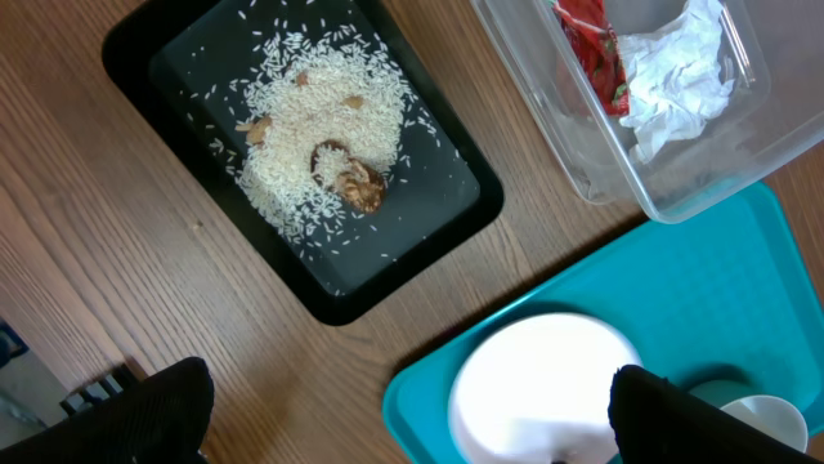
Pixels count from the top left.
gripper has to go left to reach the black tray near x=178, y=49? Yes.
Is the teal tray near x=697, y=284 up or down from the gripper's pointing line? Down.
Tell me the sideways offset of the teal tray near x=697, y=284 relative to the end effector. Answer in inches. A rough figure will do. Right 11 inches.
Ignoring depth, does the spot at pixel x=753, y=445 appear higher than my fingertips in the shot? No.
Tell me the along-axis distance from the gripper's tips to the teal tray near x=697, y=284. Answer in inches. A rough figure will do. About 11 inches.
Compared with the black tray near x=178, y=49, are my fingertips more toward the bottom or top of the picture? Bottom.
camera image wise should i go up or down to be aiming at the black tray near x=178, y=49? Up.
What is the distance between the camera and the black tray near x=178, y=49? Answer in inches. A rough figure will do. About 13 inches.
